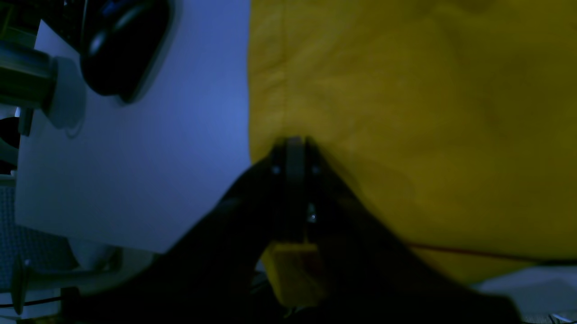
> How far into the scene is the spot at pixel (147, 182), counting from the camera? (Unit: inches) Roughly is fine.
About 7 inches.
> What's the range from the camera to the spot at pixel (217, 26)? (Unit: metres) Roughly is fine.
About 0.14 metres.
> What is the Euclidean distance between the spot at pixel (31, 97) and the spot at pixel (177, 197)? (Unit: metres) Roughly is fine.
About 0.32 metres.
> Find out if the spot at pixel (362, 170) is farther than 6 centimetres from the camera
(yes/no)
Yes.
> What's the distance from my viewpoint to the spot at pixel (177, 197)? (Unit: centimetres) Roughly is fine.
About 16 centimetres.
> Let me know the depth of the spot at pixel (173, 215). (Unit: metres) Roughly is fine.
About 0.16 metres.
